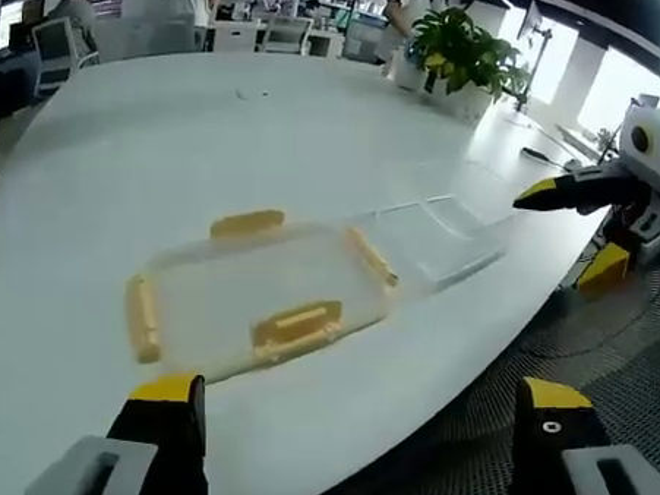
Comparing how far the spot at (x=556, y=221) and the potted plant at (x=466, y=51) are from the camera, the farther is the potted plant at (x=466, y=51).
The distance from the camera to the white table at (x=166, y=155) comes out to 13.0 inches.
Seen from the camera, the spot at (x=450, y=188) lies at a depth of 16.4 inches.
